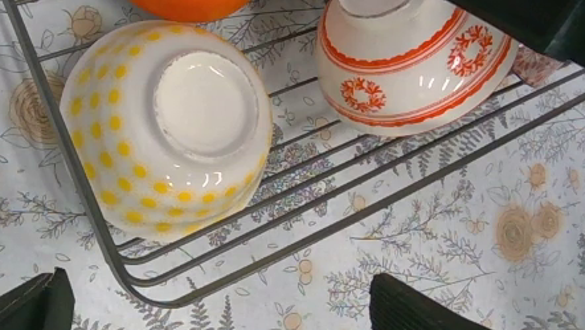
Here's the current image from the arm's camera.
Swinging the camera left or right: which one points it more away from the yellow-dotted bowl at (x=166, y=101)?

right

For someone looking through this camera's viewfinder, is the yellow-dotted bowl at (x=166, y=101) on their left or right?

left

